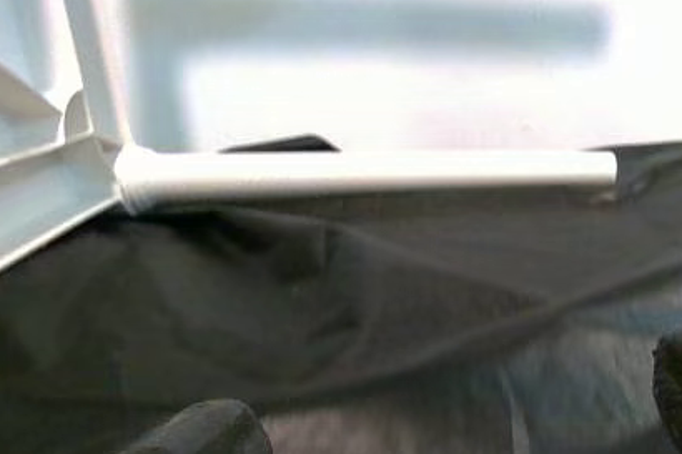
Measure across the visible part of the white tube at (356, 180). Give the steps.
Actual span ≈ 34.4 cm
Endpoints: (118, 180), (614, 180)
Span in pixels = 614 - 118 = 496 px
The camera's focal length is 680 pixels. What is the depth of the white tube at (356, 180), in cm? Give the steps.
Depth = focal length · actual span / span in pixels = 680 · 34.4 / 496 = 47.2 cm
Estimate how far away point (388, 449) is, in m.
0.231
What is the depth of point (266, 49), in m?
0.651
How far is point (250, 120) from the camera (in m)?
0.673
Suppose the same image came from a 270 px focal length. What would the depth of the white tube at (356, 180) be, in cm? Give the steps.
Depth = focal length · actual span / span in pixels = 270 · 34.4 / 496 = 18.7 cm
